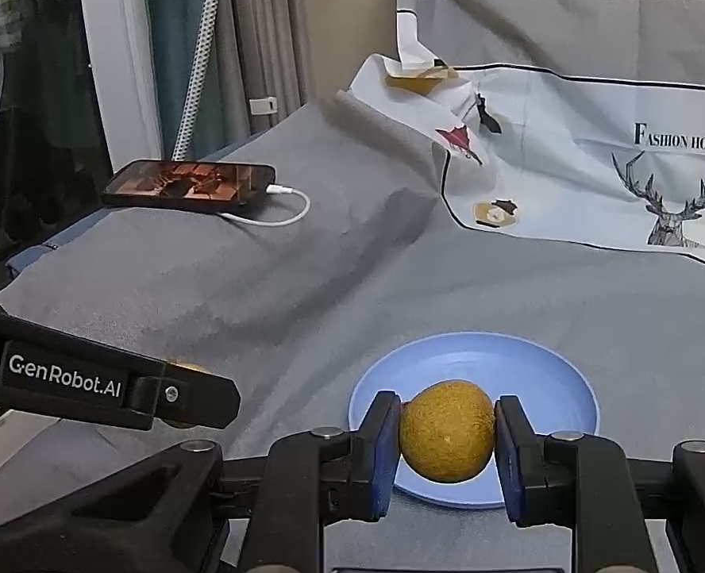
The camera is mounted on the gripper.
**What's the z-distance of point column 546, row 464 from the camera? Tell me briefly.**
About 3.8 in.

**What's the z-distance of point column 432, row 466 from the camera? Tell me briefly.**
About 4.7 in.

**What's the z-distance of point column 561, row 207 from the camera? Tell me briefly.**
About 30.7 in.

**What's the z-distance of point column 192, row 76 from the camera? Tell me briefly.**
About 35.1 in.

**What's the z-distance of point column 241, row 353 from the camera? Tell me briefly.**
About 20.0 in.

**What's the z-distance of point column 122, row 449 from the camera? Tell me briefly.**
About 15.9 in.

